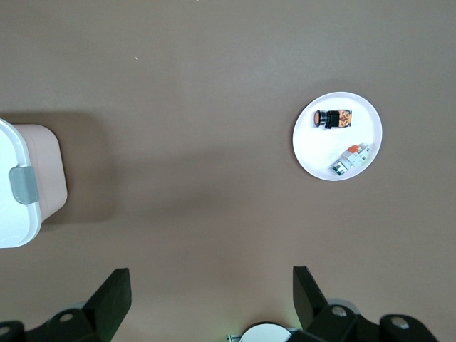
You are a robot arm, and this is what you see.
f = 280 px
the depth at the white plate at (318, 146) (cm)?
Its depth is about 59 cm.
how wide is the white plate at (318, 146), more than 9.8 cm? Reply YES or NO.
YES
